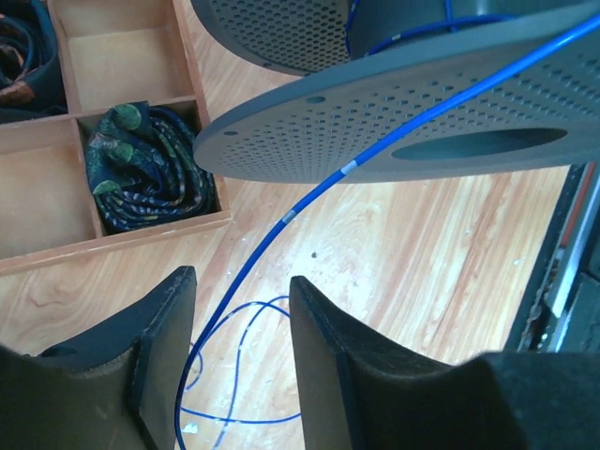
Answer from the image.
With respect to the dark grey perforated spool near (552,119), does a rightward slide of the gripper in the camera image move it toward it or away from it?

toward it

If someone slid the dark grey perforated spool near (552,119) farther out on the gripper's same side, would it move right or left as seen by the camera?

right

